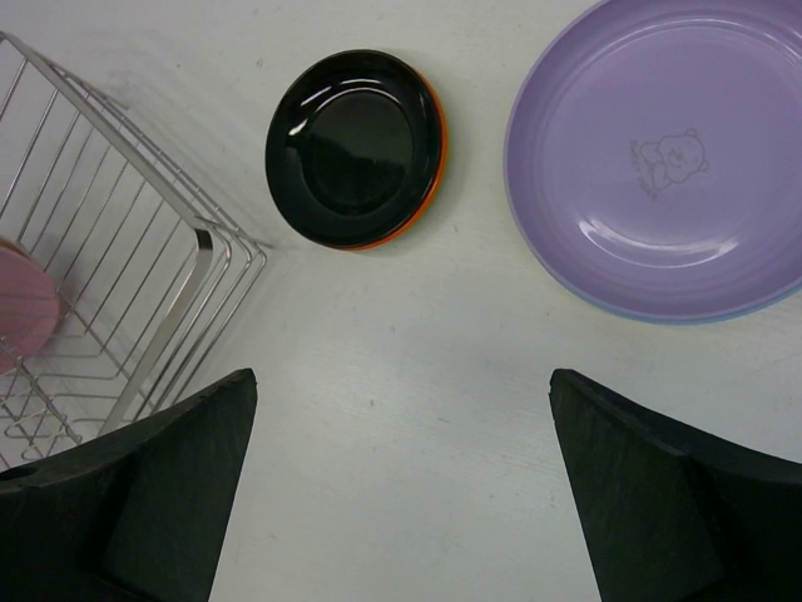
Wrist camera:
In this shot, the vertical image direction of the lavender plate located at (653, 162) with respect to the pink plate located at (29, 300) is up.
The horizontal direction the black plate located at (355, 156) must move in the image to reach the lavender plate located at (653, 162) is right.
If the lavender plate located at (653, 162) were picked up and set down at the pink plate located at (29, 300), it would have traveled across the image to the left.
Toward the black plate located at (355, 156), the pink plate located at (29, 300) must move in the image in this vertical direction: up.
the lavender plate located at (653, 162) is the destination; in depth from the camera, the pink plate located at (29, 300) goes closer
